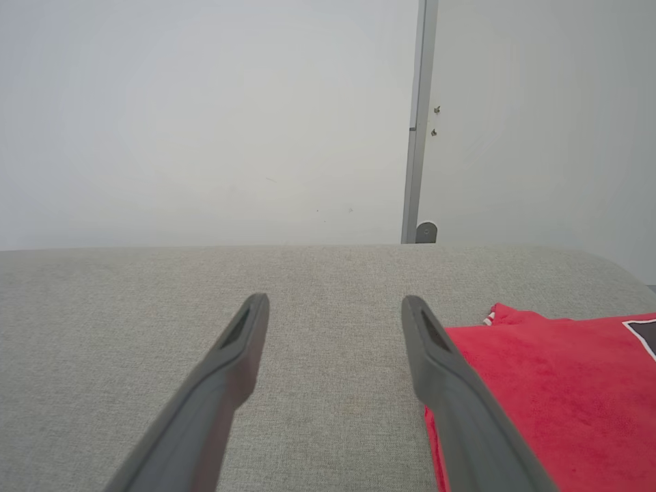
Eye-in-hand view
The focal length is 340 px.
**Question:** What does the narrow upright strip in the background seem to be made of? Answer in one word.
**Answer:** Metal

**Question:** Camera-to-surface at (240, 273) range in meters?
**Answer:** About 0.385 metres

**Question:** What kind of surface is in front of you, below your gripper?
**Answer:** A flat grey fabric-like surface

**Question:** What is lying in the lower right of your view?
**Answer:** A red cloth

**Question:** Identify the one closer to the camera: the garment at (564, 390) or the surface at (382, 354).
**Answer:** The garment at (564, 390)

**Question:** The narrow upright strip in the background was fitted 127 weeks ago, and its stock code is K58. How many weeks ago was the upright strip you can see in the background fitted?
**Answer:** The upright strip was fitted 127 weeks ago.

